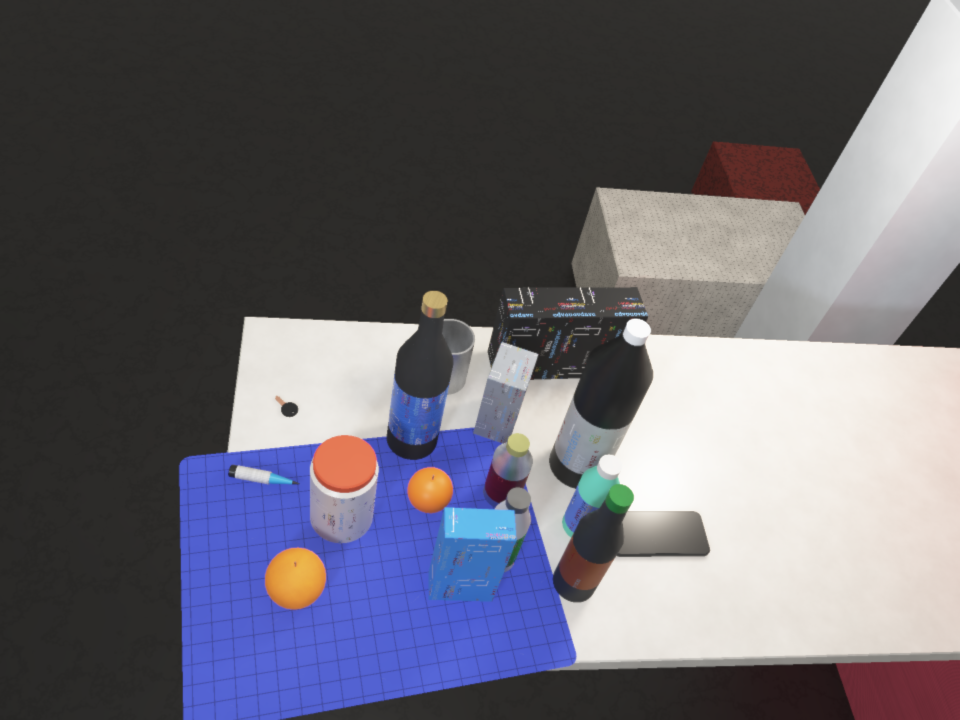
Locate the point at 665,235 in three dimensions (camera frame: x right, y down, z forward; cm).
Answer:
(52.6, -35.3, 241.3)

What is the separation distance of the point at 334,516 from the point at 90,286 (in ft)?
5.364

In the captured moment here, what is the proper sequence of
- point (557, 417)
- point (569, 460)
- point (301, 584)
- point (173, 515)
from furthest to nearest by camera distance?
point (173, 515), point (557, 417), point (569, 460), point (301, 584)

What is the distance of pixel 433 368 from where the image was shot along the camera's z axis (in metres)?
1.094

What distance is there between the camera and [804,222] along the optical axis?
78.17 inches

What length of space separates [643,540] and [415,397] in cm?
38.7

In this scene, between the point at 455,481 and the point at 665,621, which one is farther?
the point at 455,481

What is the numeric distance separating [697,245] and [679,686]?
1180 mm

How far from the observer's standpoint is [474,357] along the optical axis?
54.56 inches

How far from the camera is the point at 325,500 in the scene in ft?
3.469

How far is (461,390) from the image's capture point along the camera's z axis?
1.338m

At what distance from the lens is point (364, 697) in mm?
1019

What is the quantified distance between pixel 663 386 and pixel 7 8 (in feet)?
9.918

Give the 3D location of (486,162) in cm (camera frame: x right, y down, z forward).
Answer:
(2.3, -70.1, 301.9)

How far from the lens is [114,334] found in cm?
228.7

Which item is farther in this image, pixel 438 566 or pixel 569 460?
pixel 569 460

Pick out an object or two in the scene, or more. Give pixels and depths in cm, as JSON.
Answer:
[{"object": "bottle", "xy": [591, 491], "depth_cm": 111.4}]

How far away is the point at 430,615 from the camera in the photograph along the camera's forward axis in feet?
3.597
